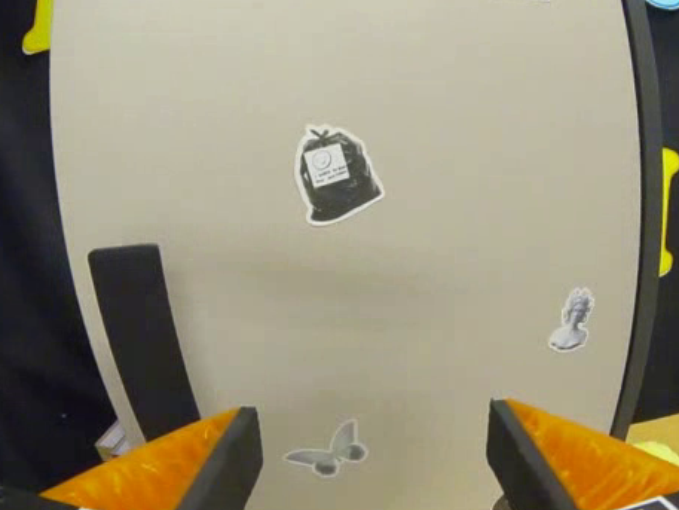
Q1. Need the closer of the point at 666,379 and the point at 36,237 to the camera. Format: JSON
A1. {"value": "point at 36,237"}

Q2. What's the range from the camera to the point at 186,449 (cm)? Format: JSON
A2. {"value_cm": 12.3}

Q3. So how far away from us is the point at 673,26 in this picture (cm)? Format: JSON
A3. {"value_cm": 75.7}

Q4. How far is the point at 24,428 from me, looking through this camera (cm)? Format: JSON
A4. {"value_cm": 86.1}

